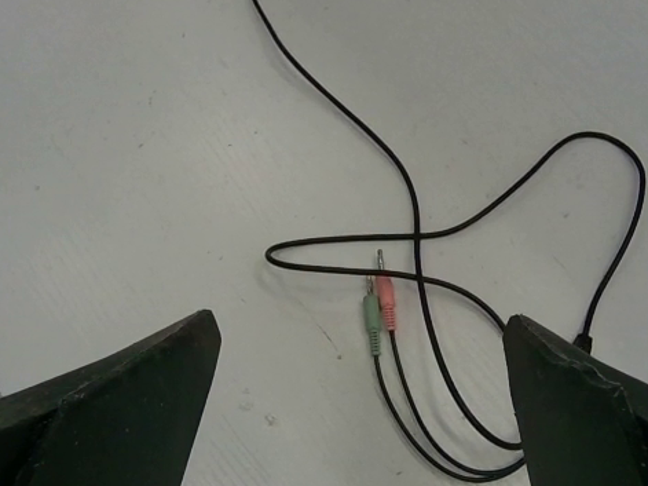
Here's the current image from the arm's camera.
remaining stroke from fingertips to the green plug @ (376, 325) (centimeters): 8.0
